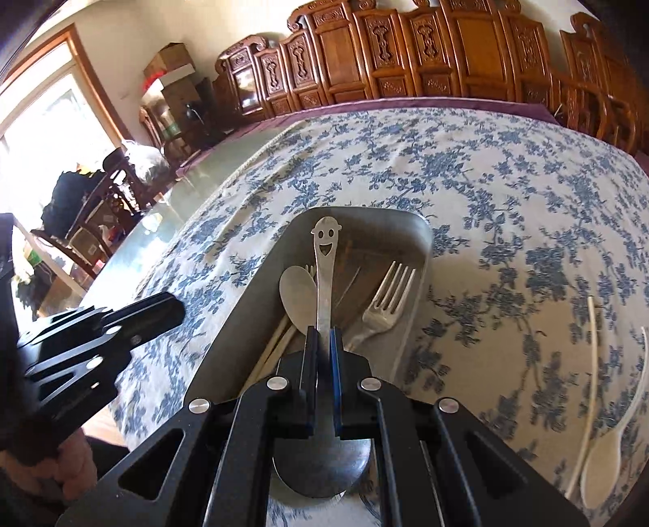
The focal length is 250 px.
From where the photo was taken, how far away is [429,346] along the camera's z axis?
0.165 meters

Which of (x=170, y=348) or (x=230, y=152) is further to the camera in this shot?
(x=230, y=152)

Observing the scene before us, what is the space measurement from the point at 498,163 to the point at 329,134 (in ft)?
1.150

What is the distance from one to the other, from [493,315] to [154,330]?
0.756ft

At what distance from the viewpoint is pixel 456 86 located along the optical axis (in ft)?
2.487

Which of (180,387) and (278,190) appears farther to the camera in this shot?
(278,190)

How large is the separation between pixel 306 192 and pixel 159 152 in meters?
1.739

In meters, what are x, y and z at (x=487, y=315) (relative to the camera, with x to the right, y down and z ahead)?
(0.127, 0.033, 0.161)

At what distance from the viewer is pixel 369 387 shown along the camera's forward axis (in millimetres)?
77

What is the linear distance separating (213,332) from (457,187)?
1.043 ft

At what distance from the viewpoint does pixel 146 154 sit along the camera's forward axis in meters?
1.362

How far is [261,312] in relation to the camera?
0.197 meters

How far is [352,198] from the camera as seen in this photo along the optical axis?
0.304 m

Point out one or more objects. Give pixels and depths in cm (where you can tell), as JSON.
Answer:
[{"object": "metal tray", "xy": [422, 243], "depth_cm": 18.5}, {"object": "floral-clothed counter", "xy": [507, 194], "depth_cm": 22.3}, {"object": "single chopstick", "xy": [593, 336]}, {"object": "pale spoon", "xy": [296, 292], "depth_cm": 20.5}, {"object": "white plastic spoon", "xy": [608, 446]}, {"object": "fork", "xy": [385, 300], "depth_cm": 19.5}]

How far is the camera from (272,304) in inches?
8.16

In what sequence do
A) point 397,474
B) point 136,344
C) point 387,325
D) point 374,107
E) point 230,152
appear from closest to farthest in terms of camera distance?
1. point 397,474
2. point 136,344
3. point 387,325
4. point 230,152
5. point 374,107

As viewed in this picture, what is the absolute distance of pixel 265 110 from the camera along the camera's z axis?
1.349m

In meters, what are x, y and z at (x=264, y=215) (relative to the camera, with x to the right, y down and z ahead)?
(-0.084, -0.083, 0.346)
